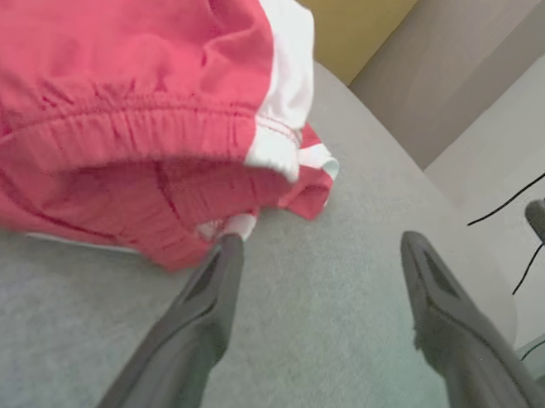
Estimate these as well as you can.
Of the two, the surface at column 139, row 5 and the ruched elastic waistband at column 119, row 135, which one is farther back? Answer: The surface at column 139, row 5.
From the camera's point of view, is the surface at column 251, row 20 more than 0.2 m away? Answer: No.
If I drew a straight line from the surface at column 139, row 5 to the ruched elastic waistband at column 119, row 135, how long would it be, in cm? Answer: 6.1 cm.
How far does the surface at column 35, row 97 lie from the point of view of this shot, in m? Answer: 0.114 m.
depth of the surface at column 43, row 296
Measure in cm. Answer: 13.7 cm.
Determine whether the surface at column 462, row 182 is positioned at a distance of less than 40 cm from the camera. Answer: No.
